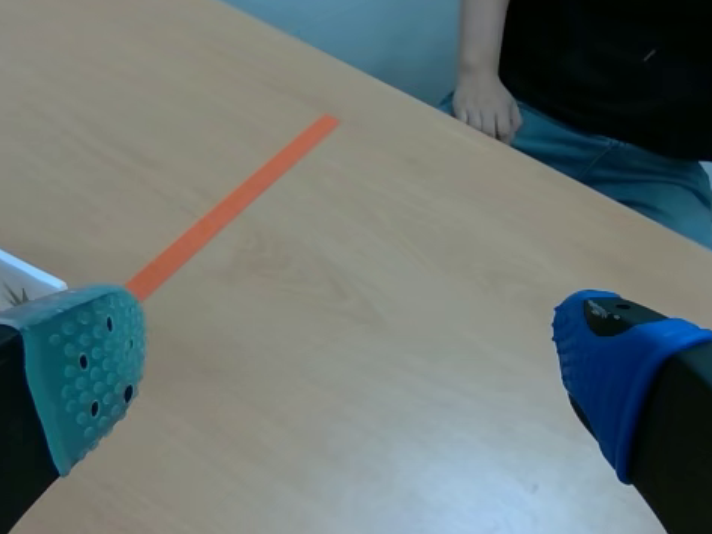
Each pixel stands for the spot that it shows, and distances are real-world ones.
Tell me how far it is between the point at (184,217) and the point at (135,189). -> 2.0 in
Tell me how far it is between the point at (264,414) and the point at (103,386). -> 11.6 in
Tell me how far it is between the point at (427,38) and the point at (5,444). -> 45.1 in
